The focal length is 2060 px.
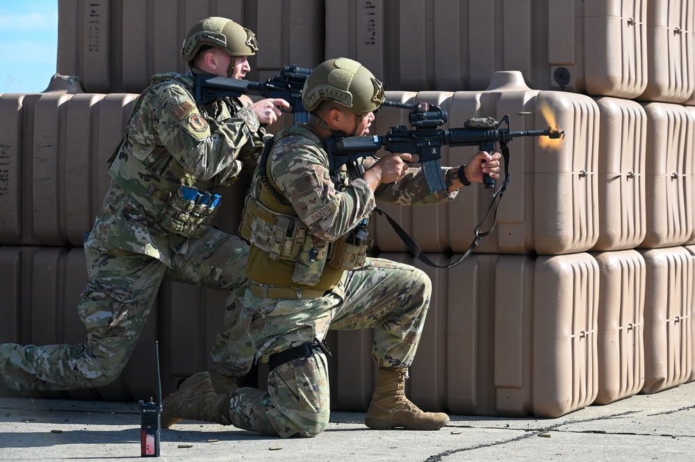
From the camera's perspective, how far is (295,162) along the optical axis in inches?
345

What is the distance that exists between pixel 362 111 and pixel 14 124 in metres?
2.90

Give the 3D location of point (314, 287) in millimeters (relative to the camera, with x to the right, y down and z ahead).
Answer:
(-147, 250, 9141)

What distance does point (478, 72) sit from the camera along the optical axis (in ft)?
35.0

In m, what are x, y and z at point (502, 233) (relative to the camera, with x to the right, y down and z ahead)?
(0.76, 0.01, 10.10)

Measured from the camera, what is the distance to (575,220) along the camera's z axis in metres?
10.1

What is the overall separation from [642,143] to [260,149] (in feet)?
7.11

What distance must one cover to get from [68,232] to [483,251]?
239 centimetres

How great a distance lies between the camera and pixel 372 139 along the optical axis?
9.07 meters

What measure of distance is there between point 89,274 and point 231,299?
2.32 feet

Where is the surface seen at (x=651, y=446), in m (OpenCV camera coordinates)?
(1.27, 0.90, 8.60)

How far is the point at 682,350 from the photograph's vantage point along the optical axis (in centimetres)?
1185

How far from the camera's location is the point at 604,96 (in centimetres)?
1061

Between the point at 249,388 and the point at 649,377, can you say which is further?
the point at 649,377

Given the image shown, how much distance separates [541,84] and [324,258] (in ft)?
6.71

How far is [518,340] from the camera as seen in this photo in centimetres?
1009

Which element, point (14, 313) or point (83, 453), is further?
point (14, 313)

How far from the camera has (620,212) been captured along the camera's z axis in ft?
34.9

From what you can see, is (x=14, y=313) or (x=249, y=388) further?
(x=14, y=313)

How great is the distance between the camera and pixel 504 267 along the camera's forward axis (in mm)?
10086

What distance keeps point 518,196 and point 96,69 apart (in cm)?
305
